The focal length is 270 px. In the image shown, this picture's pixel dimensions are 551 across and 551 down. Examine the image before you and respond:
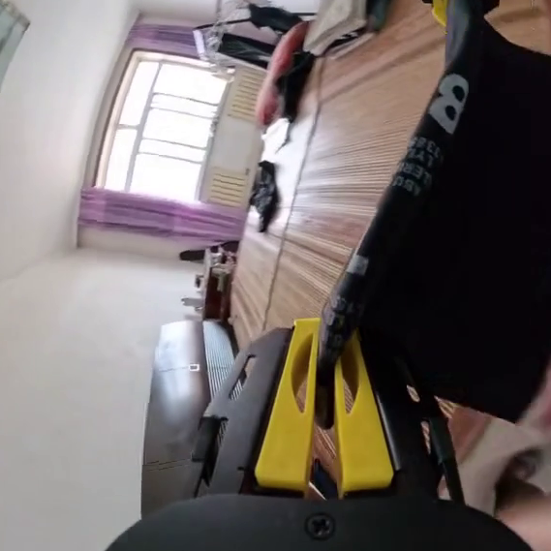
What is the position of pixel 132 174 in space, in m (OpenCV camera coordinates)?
(-2.114, -1.506, 3.672)

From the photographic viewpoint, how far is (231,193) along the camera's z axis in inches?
155.16

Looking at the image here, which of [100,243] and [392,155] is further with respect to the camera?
[100,243]

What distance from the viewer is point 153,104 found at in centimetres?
344.0

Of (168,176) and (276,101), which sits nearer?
(276,101)

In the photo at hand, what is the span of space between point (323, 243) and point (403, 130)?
0.394 metres

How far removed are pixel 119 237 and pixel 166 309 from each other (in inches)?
70.40

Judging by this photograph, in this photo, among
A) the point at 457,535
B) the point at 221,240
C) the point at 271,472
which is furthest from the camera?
the point at 221,240

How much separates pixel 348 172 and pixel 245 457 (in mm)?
787

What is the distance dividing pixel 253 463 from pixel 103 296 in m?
3.082

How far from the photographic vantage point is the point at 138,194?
141.29 inches

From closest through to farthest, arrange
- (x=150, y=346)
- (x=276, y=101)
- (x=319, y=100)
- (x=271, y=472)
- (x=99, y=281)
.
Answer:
(x=271, y=472), (x=319, y=100), (x=276, y=101), (x=150, y=346), (x=99, y=281)

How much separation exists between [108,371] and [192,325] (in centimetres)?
84.3

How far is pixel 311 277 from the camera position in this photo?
87.0 centimetres

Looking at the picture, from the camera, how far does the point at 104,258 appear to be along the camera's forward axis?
11.219 ft

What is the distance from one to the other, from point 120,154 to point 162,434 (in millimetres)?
3882

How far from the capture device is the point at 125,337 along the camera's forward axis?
2079 millimetres

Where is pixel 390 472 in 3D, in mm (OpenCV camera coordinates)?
(28, 49, 53)

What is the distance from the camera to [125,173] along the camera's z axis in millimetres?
3643

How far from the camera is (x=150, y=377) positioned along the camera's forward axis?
1.746 m

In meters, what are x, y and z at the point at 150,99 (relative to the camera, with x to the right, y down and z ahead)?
(-1.874, -2.583, 3.407)

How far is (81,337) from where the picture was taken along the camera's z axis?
6.285 feet

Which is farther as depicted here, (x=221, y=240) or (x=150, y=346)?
(x=221, y=240)
